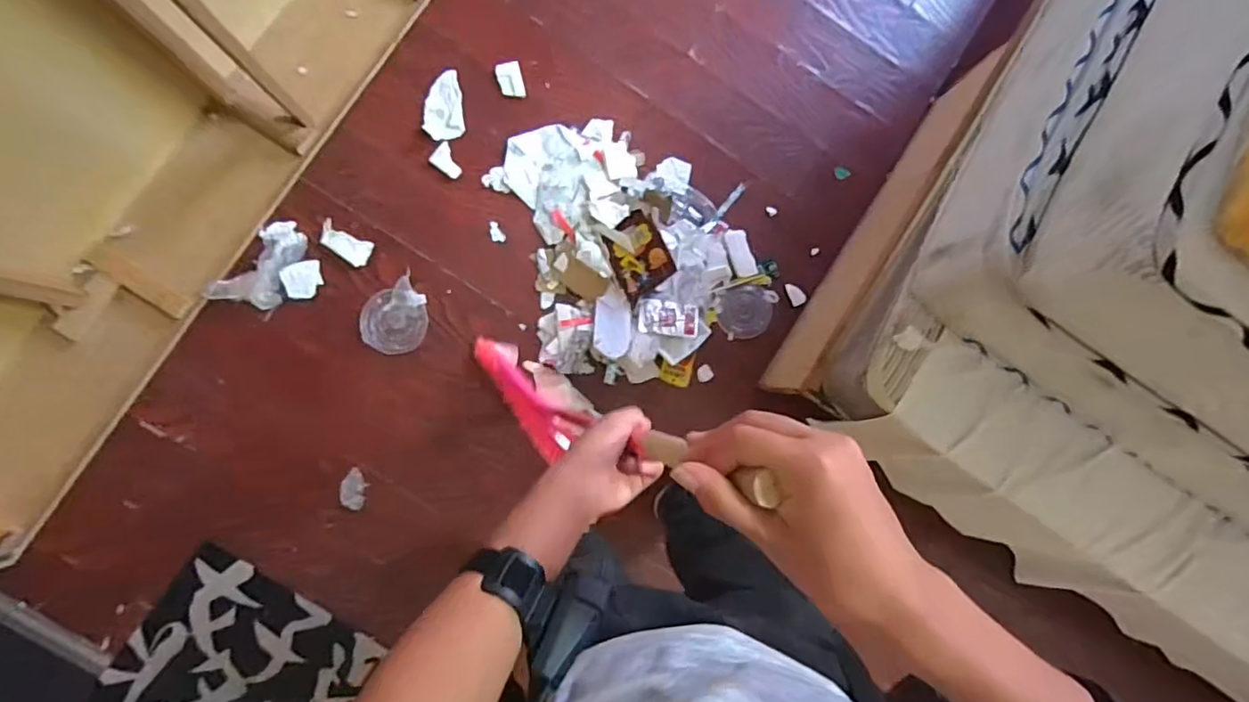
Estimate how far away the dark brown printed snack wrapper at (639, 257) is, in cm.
128.9
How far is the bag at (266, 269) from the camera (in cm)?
122.8
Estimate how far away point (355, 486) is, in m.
1.222
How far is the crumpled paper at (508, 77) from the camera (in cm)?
131.9
